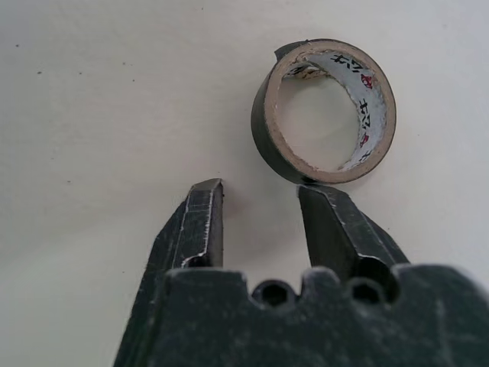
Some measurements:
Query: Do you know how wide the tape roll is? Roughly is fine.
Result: About 54 millimetres.
